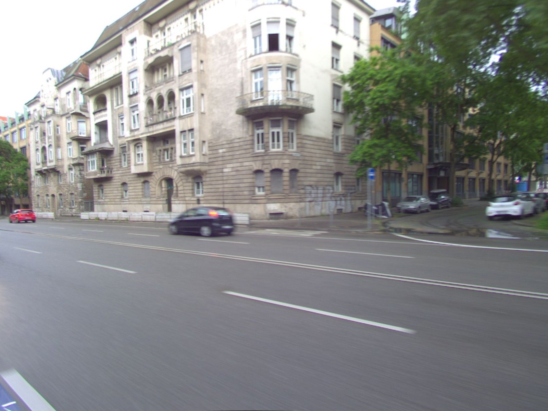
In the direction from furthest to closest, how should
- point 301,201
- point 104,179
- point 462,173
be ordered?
1. point 462,173
2. point 104,179
3. point 301,201

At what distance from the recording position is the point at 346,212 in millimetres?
29596

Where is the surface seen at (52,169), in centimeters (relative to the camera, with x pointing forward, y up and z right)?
(4590, 490, -3102)

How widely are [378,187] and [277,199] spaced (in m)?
13.8

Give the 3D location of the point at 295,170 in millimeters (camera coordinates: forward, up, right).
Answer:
(25110, 2461, 1510)

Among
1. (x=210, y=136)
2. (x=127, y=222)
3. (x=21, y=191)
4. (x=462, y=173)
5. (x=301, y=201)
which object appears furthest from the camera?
(x=21, y=191)

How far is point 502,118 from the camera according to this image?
44.8 meters

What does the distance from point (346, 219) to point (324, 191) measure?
11.3 ft

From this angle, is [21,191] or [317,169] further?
[21,191]

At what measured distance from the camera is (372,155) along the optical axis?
25.7 meters

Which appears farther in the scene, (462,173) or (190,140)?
(462,173)

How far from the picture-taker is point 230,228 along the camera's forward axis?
48.7 ft

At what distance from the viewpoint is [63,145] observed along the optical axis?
45.8 meters

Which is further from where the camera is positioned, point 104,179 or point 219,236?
point 104,179

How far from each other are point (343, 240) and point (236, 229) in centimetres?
458

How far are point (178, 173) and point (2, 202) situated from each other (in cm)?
6964

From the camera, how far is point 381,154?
24597 mm

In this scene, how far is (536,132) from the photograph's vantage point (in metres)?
50.3

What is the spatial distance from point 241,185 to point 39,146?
40674 millimetres

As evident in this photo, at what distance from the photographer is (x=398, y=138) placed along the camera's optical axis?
89.9 ft

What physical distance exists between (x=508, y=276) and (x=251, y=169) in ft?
63.8

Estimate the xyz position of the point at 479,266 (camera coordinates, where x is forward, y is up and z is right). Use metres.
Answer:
(8.04, -1.34, 4.63)

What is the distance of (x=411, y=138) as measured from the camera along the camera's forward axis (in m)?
27.5
